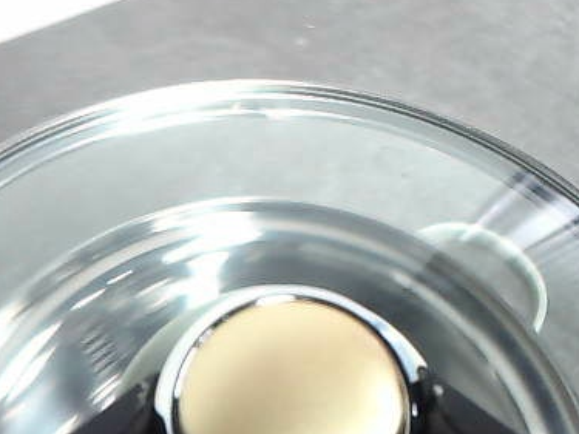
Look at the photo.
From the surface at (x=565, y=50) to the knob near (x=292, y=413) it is 58.0 centimeters.
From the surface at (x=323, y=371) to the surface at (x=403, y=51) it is 52.3 centimeters.
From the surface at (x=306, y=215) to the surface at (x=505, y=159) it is 6.1 centimeters.
